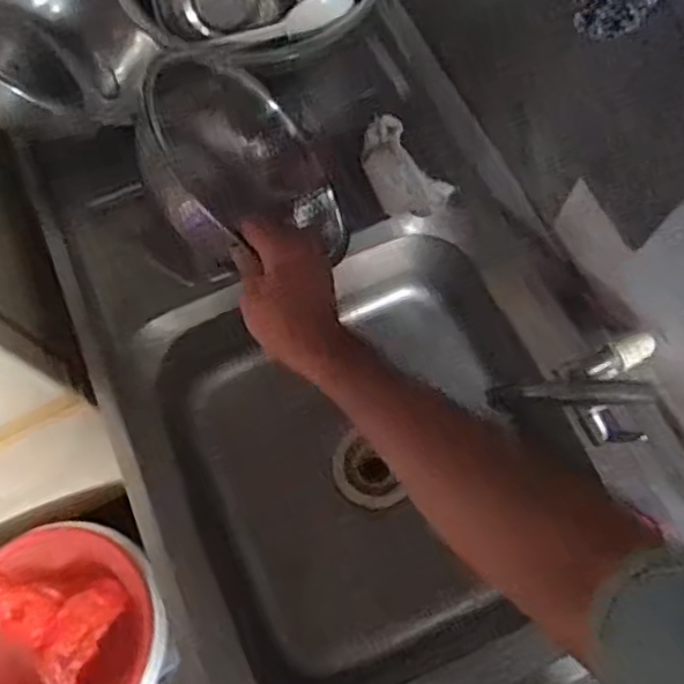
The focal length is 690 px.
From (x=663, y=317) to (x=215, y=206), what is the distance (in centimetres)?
44.7

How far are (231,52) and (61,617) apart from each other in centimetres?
92.5

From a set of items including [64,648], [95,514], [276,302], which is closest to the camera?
[276,302]

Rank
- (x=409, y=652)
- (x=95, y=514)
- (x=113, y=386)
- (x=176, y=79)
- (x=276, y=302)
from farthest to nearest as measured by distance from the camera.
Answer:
(x=95, y=514) → (x=409, y=652) → (x=113, y=386) → (x=176, y=79) → (x=276, y=302)

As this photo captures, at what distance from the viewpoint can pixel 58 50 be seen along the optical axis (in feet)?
2.812

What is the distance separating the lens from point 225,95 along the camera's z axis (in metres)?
0.671

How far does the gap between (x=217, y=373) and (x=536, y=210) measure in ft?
1.457

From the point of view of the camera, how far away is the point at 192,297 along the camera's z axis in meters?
0.813

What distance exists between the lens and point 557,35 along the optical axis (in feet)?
2.014

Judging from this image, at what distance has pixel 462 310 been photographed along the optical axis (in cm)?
91.0

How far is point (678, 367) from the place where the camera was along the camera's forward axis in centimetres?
67.7

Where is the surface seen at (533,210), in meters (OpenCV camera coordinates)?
(0.225, -0.158, 0.817)

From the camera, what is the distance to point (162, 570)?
72.8cm

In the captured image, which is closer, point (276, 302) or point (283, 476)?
point (276, 302)

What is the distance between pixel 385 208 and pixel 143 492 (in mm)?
418

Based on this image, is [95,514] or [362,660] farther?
[95,514]

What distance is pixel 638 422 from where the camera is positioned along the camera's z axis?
2.532 ft

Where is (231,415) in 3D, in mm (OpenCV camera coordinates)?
(-144, 91, 903)

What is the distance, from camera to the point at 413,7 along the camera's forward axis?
2.771 feet

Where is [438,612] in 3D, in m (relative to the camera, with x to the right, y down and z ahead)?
(0.111, 0.313, 0.853)

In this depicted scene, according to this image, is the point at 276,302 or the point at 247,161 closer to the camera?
the point at 276,302

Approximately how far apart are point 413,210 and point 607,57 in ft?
0.993

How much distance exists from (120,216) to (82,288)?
10.6cm
